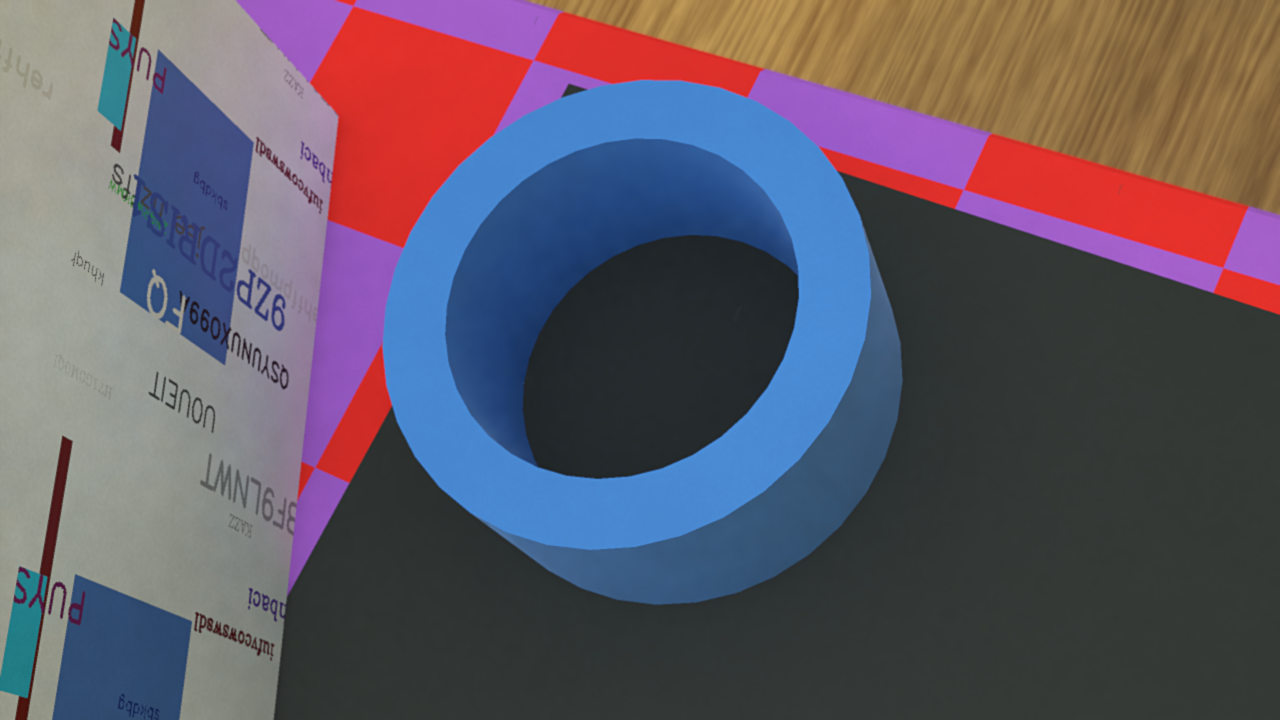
Of the two, the point at <278, 326> and the point at <992, 51>, the one nearest the camera is the point at <278, 326>.
The point at <61, 97> lies at a distance from the point at <969, 669> of about 214 mm.
Seen from the camera, the point at <674, 93> lies at a depth of 341 mm.
In camera coordinates, the point at <83, 404> has a depth of 306 mm.
Measured from the camera, the point at <61, 97> is 307 mm away.
Measured from the camera, the point at <512, 370> is 374 mm away.
